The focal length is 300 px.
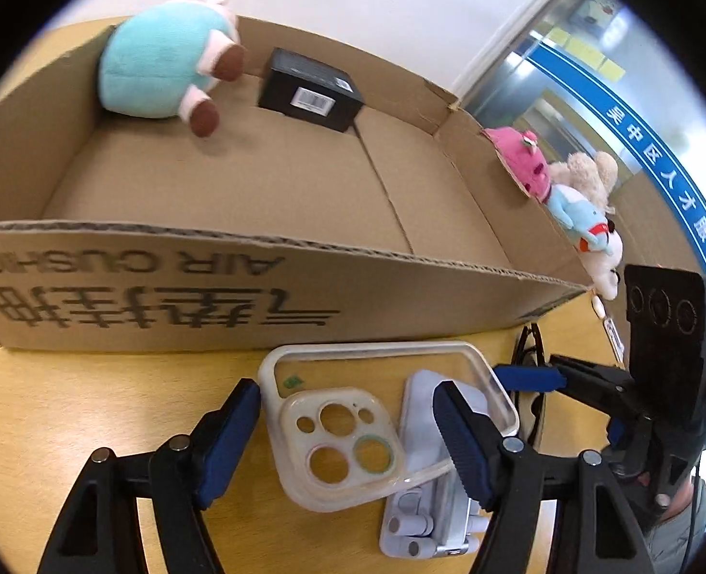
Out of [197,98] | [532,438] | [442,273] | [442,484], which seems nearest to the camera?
[442,273]

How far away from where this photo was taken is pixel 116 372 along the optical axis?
0.093m

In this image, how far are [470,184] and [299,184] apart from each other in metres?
0.261

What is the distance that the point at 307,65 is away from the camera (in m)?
0.249

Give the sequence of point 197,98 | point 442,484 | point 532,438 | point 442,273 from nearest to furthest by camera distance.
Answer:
point 442,273 < point 442,484 < point 197,98 < point 532,438

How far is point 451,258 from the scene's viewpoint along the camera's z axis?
247 mm

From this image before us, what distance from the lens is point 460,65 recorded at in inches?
29.30

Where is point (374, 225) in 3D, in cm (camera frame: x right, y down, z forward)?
(1.6, -4.5, 21.6)

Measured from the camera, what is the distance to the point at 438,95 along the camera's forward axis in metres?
0.369

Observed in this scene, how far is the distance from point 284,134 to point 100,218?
167 mm

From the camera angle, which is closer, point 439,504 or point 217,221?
point 439,504

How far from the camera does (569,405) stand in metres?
0.251

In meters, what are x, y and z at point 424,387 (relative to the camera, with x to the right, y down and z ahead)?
(0.040, 0.055, 0.154)

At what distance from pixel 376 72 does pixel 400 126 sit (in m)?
0.086

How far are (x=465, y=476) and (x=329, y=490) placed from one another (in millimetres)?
52

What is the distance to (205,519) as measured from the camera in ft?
0.264

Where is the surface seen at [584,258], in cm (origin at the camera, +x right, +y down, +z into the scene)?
(52.3, -7.3, 52.0)

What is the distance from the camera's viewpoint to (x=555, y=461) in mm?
61

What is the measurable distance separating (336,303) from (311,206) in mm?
117

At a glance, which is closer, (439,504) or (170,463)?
(170,463)

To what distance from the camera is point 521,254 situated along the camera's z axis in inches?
11.81

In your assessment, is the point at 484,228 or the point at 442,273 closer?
the point at 442,273

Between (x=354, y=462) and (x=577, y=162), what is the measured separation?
0.688 m
